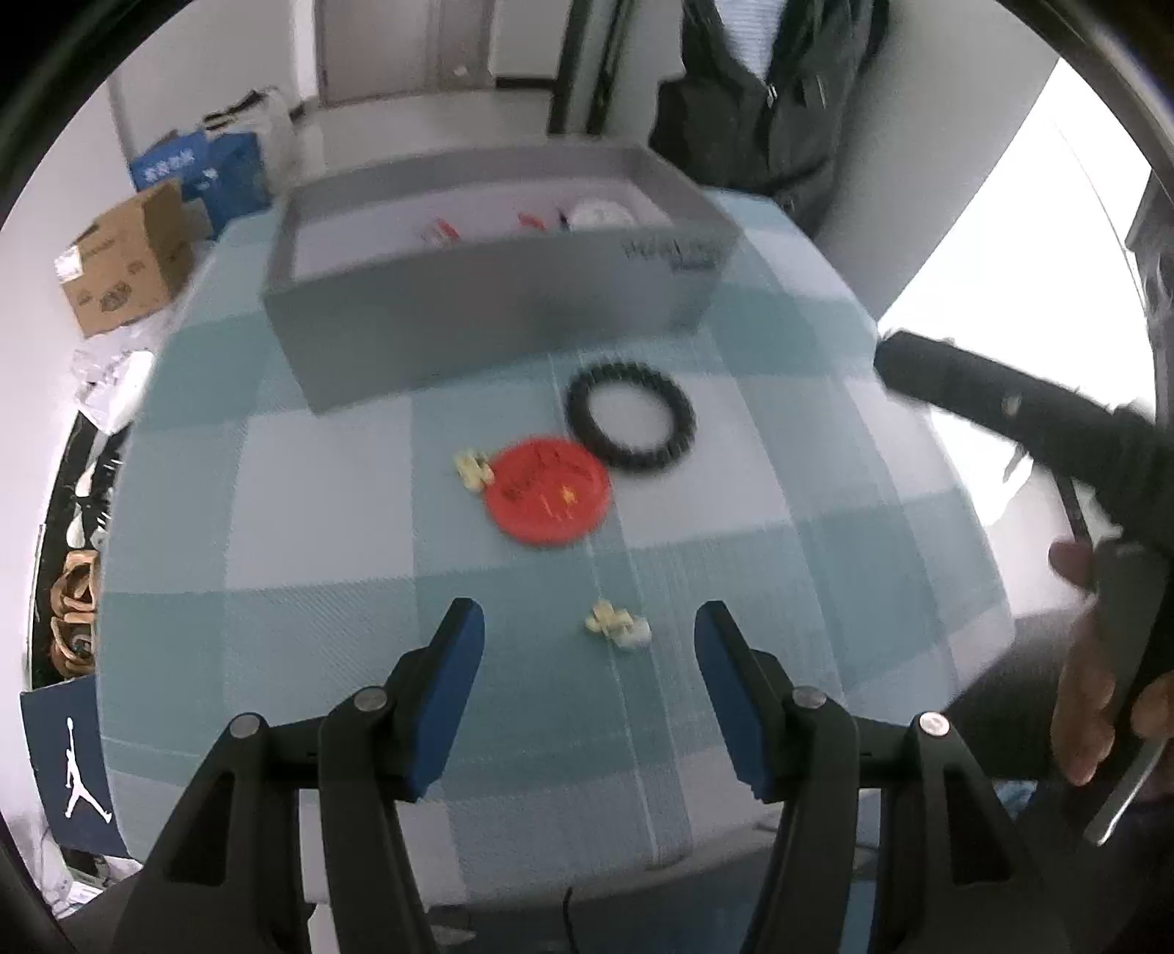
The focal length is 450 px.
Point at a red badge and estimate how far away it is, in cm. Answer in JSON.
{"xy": [548, 494], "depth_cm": 14.9}
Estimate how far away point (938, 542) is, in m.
0.178
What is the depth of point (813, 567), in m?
0.160
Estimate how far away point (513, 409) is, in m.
0.170
